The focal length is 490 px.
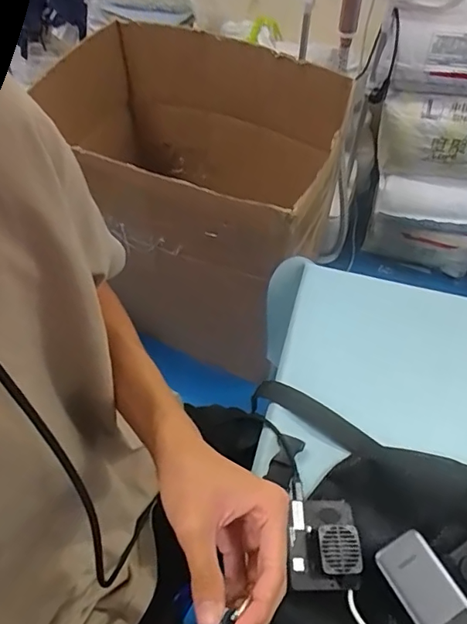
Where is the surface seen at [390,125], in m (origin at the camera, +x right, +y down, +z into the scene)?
(0.366, -0.435, 1.154)

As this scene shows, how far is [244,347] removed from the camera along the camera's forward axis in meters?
1.228

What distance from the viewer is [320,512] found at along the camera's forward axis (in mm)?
479

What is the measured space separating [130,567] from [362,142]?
1.420m

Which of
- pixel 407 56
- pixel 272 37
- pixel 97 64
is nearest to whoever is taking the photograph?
pixel 407 56

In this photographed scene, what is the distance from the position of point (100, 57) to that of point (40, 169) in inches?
39.72

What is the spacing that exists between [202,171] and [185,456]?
1.115 m

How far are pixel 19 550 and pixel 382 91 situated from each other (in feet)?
3.704

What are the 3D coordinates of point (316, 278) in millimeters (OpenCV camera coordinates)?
(113, -46, 673)

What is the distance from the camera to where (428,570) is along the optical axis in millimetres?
446

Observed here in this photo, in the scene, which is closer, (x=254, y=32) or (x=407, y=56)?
(x=407, y=56)

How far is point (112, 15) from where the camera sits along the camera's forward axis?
4.774ft

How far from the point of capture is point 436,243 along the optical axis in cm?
144.3

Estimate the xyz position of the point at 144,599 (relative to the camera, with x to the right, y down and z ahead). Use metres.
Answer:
(-0.096, 0.310, 0.532)

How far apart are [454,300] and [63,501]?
51.9cm

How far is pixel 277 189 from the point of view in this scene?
1275 mm

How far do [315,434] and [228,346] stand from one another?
70.0 centimetres

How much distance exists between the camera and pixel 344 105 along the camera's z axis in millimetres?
1019

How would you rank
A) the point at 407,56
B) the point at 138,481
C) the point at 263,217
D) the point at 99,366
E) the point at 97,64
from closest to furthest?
the point at 99,366, the point at 138,481, the point at 263,217, the point at 407,56, the point at 97,64

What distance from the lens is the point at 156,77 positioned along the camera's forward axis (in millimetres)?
1226

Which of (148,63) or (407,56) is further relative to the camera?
(148,63)

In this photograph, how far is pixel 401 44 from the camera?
3.320ft

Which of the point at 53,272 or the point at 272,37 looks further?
the point at 272,37
